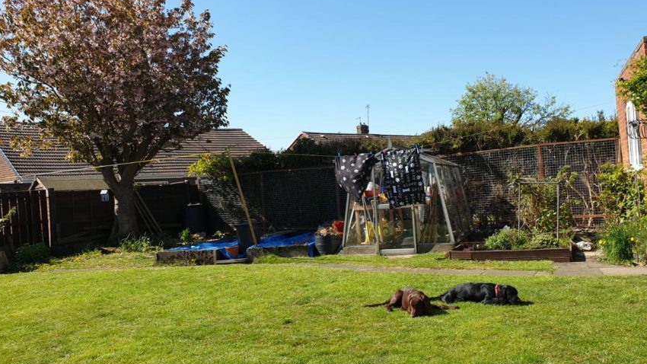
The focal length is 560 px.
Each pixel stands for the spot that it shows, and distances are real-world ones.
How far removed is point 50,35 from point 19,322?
10539 millimetres

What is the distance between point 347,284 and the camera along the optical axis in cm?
868

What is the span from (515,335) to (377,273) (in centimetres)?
457

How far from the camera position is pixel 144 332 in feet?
20.8

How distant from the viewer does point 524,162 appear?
13298 millimetres

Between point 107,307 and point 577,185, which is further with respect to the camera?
point 577,185

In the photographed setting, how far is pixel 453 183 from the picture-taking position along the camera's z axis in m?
13.1

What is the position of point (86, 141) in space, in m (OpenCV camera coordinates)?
(-6.97, -1.20, 16.72)

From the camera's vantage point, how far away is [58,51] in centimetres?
1543

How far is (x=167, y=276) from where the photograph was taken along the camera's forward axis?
10964 mm

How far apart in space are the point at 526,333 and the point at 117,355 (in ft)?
12.8

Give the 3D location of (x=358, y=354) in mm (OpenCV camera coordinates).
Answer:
(310, 1539, 5058)

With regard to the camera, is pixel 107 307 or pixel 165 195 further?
pixel 165 195

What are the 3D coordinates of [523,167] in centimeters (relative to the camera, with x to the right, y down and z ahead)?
(474, -33, 1329)

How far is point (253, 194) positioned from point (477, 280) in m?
10.6

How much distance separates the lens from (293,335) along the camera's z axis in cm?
586

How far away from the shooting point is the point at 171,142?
17879mm

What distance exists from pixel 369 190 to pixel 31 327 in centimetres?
750

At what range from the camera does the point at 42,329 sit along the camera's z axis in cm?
691

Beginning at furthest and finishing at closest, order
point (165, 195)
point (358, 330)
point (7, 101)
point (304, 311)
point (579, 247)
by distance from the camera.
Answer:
1. point (165, 195)
2. point (7, 101)
3. point (579, 247)
4. point (304, 311)
5. point (358, 330)

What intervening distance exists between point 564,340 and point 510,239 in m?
6.12

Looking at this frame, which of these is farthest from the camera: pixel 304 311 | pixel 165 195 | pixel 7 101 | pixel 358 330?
pixel 165 195

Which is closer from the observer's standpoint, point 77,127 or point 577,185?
point 577,185
